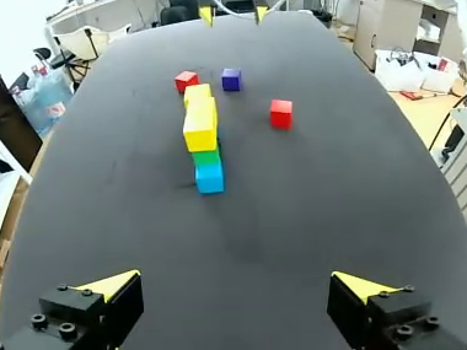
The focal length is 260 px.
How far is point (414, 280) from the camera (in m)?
0.229
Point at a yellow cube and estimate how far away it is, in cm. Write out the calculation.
Pixel: (202, 113)
Edge pixels: (184, 124), (216, 124)
Size in the image = 216 - 184 = 32 px
Actual size ~ 3.4 cm
Depth = focal length * actual size / size in the image = 260 * 3.4 / 32 = 27.6 cm
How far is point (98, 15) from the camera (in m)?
2.468
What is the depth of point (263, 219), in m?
0.297
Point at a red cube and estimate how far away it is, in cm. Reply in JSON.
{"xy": [280, 114], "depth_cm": 36.5}
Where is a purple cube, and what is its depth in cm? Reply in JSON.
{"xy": [231, 76], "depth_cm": 42.8}
